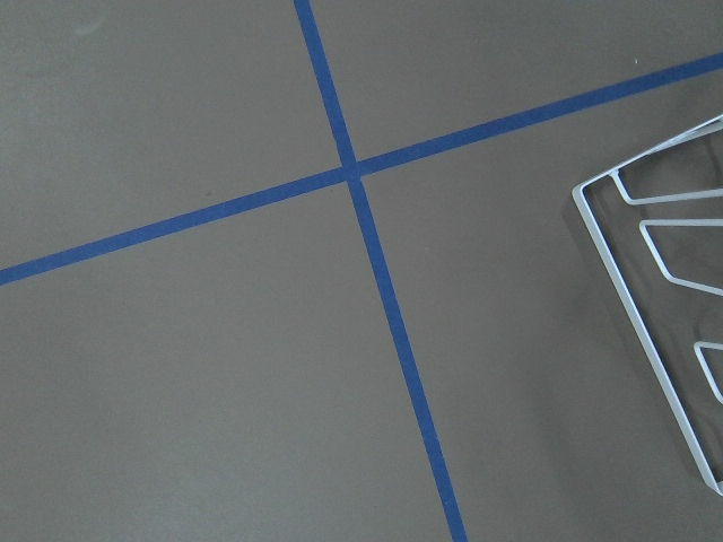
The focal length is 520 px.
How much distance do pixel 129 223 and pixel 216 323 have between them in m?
0.092

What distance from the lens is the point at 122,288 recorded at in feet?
1.203

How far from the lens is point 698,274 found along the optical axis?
1.159 ft

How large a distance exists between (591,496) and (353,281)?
22.4cm

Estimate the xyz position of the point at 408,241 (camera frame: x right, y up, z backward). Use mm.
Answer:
(32, 22, -359)

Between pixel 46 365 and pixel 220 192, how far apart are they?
175mm

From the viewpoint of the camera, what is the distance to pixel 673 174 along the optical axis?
13.77 inches

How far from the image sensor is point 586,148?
1.153ft

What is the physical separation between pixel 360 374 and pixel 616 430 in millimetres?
181

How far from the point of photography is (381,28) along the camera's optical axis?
1.152 feet

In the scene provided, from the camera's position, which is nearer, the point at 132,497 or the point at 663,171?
the point at 663,171

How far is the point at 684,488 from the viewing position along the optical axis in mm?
363

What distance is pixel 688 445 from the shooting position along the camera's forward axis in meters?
0.360

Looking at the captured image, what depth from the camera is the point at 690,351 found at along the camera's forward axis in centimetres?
35.6

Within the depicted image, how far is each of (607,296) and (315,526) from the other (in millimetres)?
259

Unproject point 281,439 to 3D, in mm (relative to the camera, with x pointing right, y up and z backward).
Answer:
(-56, -118, -370)

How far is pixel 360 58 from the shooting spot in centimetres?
35.3

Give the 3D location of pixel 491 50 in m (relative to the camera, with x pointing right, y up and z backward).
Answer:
(0.087, 0.149, -0.350)

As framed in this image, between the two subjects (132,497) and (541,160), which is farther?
(132,497)

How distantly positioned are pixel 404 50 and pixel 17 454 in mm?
395
